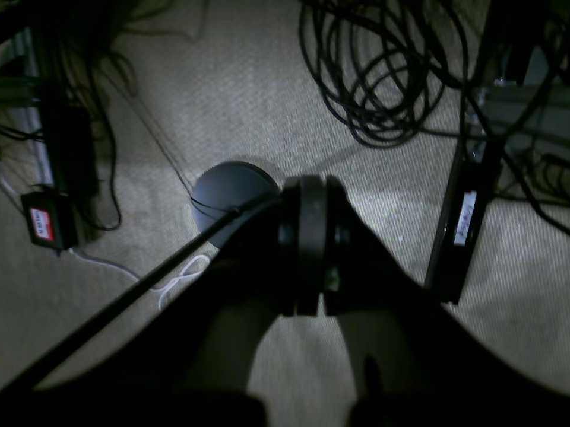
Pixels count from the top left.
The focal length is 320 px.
camera to pixel (238, 108) distance pls
A. 195 millimeters
B. 369 millimeters
C. 103 millimeters
-> B
Camera distance of pixel (200, 114)?
A. 915 millimeters
B. 387 millimeters
C. 595 millimeters
-> B
depth check: pixel (278, 159) vs pixel (381, 100), which is farther
A. pixel (278, 159)
B. pixel (381, 100)
-> A
Report the depth value at pixel (281, 120).
A. 359 millimeters
B. 178 millimeters
C. 125 millimeters
D. 253 millimeters
-> A
Camera-to-pixel (258, 162) range?
A. 384 millimeters
B. 735 millimeters
-> A
What's the length of the vector from pixel (388, 102) to pixel (278, 159)?
A. 32 millimeters
B. 52 millimeters
C. 135 millimeters
D. 84 millimeters
-> C
Along the viewing direction, how far away is pixel (388, 102)?
A. 701 millimeters
B. 323 millimeters
-> B
